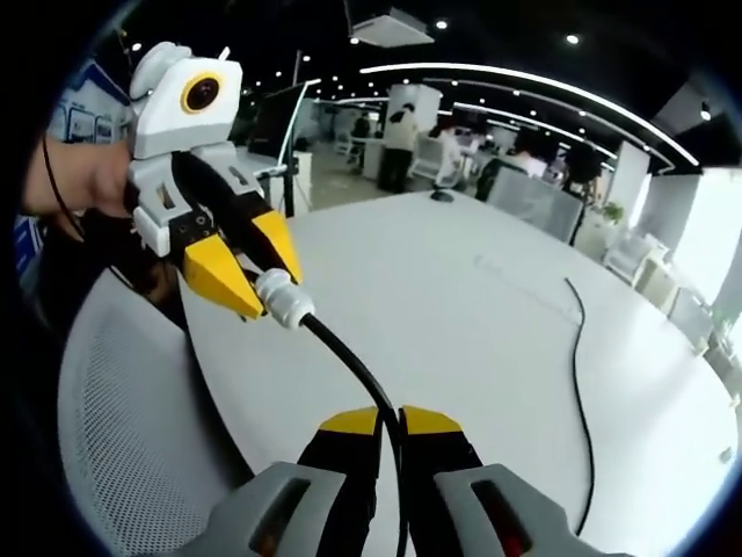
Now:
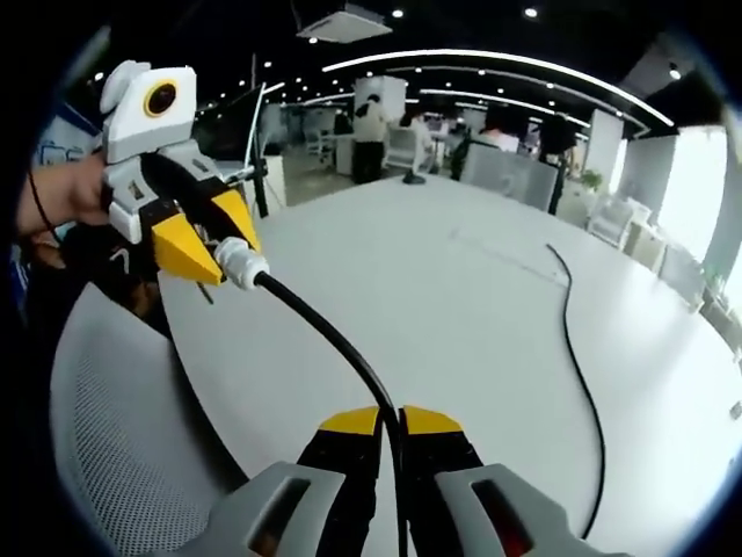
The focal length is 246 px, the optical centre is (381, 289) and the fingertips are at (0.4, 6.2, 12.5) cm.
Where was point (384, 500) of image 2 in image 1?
[383, 501]
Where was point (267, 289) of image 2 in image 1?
[309, 328]
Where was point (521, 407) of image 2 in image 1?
[523, 436]
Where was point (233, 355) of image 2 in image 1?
[252, 360]
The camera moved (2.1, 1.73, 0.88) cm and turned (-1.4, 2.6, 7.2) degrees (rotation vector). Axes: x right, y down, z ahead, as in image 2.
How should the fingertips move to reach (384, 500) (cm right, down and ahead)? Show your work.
Match in image 1: (383, 501)
Lens distortion: too large to triangulate
Estimated depth ≈ 15.5 cm
Right of the camera ≈ 0.2 cm
Down from the camera ≈ 18.3 cm
From the fingertips = (right, down, depth) − fingertips = (0.2, 18.3, 15.5) − (0.4, 6.2, 12.5) = (-0.2, 12.1, 3.0) cm
Would the fingertips close on that exact spot? no
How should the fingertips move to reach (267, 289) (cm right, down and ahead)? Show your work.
Match in image 1: (309, 328)
Lens distortion: too large to triangulate
Estimated depth ≈ 10.6 cm
Right of the camera ≈ -5.3 cm
Down from the camera ≈ 0.0 cm
From the fingertips = (right, down, depth) − fingertips = (-5.3, 0.0, 10.6) − (0.4, 6.2, 12.5) = (-5.7, -6.2, -1.9) cm
Would the fingertips close on that exact spot? no
